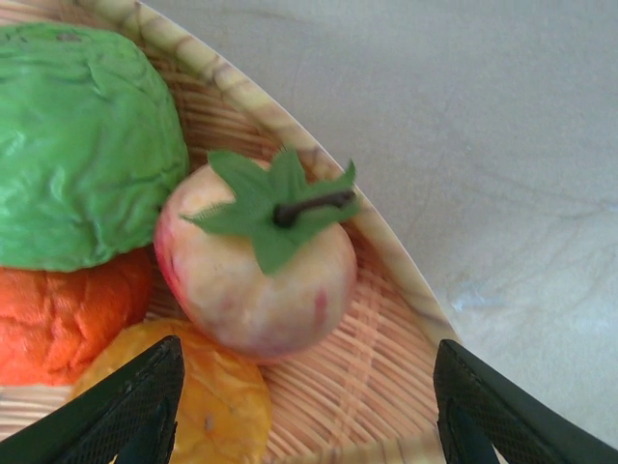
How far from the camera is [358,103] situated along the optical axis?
14.5 centimetres

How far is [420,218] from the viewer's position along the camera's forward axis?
152 millimetres

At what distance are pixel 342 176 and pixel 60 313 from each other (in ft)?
0.299

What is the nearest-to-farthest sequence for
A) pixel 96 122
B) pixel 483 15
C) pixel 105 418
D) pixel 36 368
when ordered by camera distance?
pixel 105 418
pixel 96 122
pixel 36 368
pixel 483 15

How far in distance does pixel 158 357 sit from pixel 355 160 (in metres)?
0.102

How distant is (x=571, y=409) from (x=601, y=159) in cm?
10.5

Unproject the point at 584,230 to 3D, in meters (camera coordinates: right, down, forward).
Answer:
(0.107, 0.000, 0.145)

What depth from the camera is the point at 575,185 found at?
142 mm

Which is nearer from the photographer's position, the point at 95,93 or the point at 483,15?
the point at 95,93

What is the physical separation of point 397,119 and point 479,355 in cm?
10.4

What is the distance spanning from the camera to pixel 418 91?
0.466ft

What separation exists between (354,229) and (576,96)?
0.099 meters

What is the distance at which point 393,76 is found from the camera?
14.2 cm

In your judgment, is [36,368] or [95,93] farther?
[36,368]

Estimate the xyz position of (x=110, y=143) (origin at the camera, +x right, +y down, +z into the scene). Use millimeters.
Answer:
(-48, -21, 93)

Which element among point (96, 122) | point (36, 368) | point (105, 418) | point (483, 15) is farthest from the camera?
point (483, 15)

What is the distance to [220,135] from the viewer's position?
0.431 ft

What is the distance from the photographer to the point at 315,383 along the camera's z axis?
0.473ft

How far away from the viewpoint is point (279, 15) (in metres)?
0.142

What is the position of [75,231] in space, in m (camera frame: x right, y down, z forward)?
(-0.058, 0.000, 0.096)

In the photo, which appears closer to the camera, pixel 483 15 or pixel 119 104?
pixel 119 104

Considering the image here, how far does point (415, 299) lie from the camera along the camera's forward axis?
11.3 cm

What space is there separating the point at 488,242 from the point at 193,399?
121mm
